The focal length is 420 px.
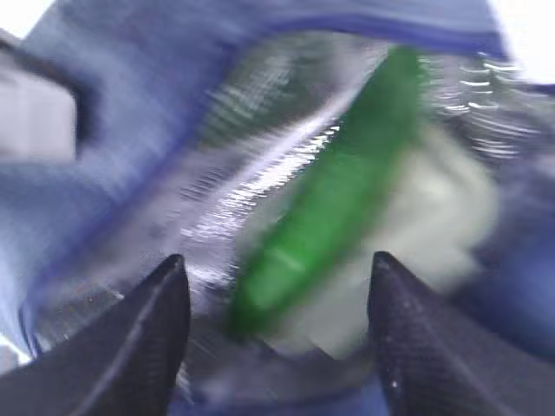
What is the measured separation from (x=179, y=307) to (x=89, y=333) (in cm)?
3.0

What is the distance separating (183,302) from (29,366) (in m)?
0.048

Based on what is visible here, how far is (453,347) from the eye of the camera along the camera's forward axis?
74mm

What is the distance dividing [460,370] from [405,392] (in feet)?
0.090

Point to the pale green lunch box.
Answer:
(433,217)

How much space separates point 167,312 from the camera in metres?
0.099

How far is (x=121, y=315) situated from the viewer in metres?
0.085

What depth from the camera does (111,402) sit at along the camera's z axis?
0.221 feet

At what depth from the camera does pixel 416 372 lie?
8.4 cm

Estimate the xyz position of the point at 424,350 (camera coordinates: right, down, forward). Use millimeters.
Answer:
(27, 30, 80)

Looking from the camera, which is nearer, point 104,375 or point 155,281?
point 104,375

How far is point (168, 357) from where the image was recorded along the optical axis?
102 millimetres

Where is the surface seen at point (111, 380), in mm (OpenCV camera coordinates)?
(-26, 30, 67)

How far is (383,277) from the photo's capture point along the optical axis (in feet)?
0.347

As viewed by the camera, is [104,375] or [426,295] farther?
[426,295]

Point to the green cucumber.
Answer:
(338, 199)

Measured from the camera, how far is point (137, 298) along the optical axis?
9.2cm

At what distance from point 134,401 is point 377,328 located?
0.200 ft
